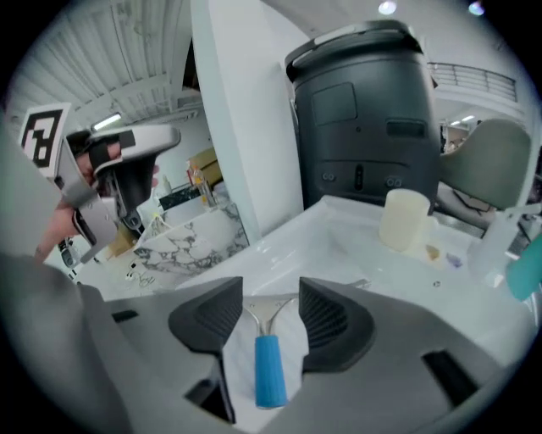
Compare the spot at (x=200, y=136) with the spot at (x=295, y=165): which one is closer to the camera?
the spot at (x=295, y=165)
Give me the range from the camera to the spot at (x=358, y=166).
355 mm
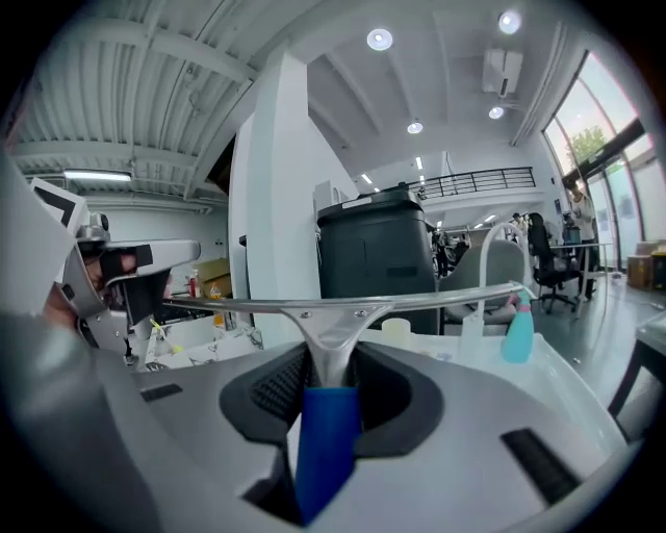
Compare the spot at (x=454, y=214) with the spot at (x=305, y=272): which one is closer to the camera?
the spot at (x=305, y=272)
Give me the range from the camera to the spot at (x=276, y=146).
525 mm
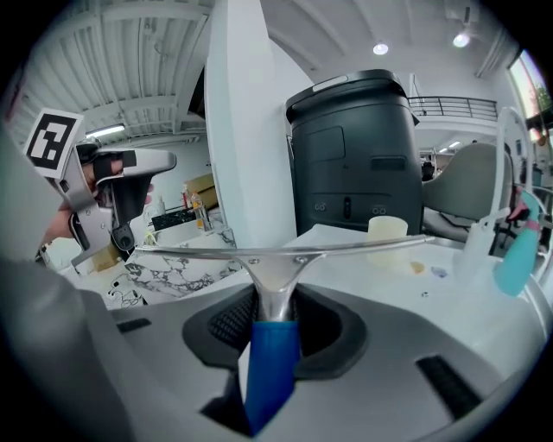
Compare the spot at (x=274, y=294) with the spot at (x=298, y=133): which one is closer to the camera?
the spot at (x=274, y=294)
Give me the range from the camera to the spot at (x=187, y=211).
1200 mm
